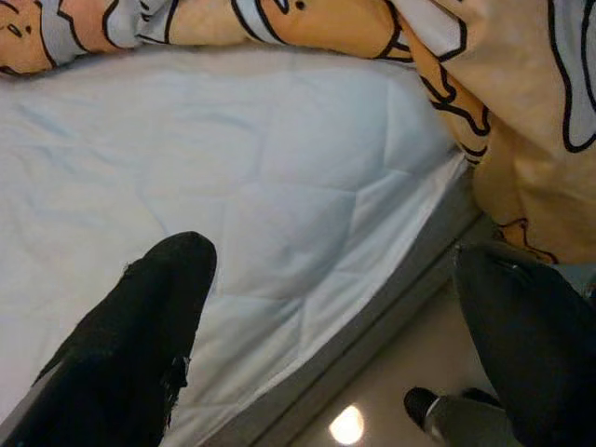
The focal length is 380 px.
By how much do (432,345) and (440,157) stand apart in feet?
1.842

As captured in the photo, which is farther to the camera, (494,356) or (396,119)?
(396,119)

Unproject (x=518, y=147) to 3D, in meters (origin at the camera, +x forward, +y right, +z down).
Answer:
(0.335, 0.189, -0.070)

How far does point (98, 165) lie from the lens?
0.398 m

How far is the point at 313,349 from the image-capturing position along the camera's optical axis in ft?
1.196

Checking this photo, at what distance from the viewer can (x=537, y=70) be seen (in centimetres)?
28.8

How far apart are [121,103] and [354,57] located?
261mm

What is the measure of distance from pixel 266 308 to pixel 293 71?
0.225 metres

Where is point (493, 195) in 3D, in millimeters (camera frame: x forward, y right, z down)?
(418, 208, -35)

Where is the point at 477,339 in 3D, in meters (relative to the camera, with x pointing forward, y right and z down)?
(0.090, 0.041, 0.026)

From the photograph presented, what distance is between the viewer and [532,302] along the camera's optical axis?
2.84 inches

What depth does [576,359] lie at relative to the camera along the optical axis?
0.062 m

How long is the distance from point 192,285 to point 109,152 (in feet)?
1.222

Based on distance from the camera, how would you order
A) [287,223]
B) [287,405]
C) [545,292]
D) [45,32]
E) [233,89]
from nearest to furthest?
[545,292] < [287,223] < [233,89] < [45,32] < [287,405]

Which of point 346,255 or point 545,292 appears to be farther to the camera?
point 346,255

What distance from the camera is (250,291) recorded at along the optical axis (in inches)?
12.96

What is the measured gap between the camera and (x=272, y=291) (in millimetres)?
334

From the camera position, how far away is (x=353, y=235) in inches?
13.86

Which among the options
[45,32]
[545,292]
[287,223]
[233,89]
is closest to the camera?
[545,292]

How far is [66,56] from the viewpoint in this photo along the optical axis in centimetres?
45.3

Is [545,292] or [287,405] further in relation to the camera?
[287,405]

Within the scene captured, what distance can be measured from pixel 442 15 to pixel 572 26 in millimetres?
95

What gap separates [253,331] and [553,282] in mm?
289
